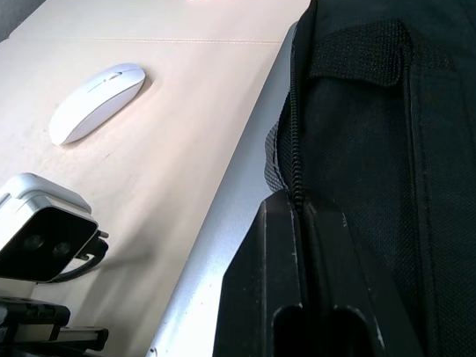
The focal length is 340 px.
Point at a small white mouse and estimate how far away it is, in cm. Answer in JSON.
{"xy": [103, 95], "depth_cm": 33.3}
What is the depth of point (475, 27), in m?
0.15
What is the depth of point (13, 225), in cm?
15.2
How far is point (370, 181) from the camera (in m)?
0.11
